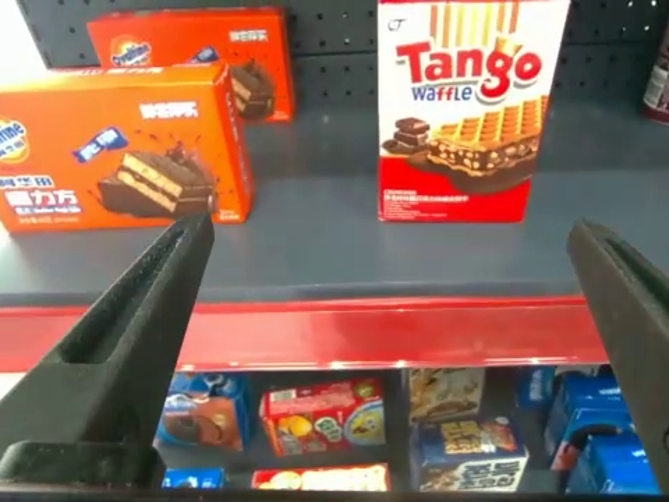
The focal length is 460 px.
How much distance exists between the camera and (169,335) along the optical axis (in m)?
0.10

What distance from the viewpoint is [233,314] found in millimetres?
254

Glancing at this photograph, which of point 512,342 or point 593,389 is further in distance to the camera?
point 593,389

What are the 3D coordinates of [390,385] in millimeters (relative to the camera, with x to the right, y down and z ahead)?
(81, 192, 643)

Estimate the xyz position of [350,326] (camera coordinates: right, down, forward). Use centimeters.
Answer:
(0.9, 4.3, 25.7)

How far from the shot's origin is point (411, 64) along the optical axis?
0.25 metres

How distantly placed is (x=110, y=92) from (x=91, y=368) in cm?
24.9

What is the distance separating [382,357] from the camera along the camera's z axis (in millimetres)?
267

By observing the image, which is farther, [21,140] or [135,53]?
[135,53]

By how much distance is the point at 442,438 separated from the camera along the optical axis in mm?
471

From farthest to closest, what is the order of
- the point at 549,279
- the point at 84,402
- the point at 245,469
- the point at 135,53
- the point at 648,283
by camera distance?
the point at 245,469 → the point at 135,53 → the point at 549,279 → the point at 648,283 → the point at 84,402

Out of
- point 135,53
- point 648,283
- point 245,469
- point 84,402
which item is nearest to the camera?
point 84,402

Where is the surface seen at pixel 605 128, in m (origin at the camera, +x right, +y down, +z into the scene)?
(0.258, -0.116, 0.419)

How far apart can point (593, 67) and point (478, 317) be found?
1.164 feet

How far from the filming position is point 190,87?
274 mm

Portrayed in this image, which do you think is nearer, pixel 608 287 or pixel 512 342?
pixel 608 287

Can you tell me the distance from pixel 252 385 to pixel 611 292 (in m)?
0.59

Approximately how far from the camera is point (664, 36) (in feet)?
1.32

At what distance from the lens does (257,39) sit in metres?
0.43

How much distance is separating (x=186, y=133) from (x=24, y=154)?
0.11 metres

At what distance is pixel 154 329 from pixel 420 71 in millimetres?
217

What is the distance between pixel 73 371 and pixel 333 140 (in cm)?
37.8

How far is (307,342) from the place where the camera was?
0.866 ft
